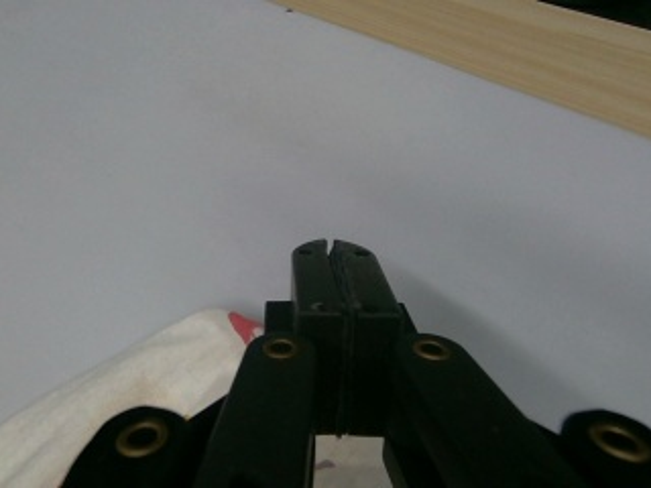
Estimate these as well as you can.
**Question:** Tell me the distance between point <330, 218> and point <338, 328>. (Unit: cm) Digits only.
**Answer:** 8.8

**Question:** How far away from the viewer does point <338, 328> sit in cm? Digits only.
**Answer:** 7.9

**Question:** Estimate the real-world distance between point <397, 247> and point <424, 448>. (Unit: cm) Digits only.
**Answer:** 9.6

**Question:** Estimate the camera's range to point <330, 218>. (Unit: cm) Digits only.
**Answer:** 16.3

